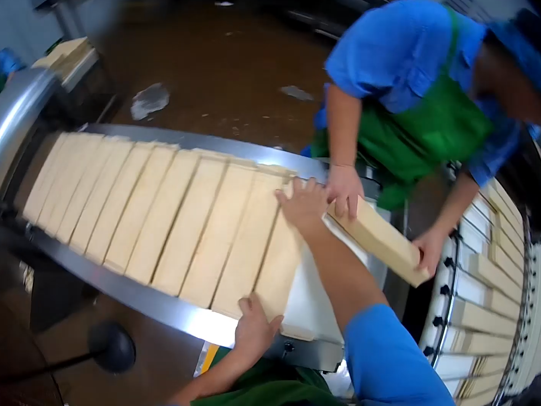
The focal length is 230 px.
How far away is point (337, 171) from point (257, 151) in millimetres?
227

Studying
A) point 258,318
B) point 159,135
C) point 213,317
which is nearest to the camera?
point 258,318

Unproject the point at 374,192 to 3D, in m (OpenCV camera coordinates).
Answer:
(0.303, -0.036, 0.637)

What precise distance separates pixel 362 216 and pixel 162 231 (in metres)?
0.49

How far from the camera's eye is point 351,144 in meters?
0.54

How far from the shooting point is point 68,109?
1055 millimetres

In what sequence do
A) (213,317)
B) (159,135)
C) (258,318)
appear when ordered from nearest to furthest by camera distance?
1. (258,318)
2. (213,317)
3. (159,135)

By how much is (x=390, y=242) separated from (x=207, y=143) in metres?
0.57

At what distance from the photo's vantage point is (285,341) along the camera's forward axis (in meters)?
0.48

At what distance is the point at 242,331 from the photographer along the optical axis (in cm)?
40.5

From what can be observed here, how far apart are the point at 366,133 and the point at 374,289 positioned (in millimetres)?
411

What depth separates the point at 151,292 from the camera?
48.6 centimetres

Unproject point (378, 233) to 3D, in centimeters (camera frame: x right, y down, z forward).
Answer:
(27.1, 7.0, 53.5)

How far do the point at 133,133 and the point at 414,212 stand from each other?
7.662 ft

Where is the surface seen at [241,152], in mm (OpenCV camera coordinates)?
(-78, -139, 635)

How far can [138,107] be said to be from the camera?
1707mm

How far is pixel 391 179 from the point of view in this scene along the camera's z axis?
2.439ft

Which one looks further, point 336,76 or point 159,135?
point 159,135

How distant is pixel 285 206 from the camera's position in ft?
1.80

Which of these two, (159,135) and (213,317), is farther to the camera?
(159,135)

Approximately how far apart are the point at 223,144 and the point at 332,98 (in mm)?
334

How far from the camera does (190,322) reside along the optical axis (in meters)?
0.47
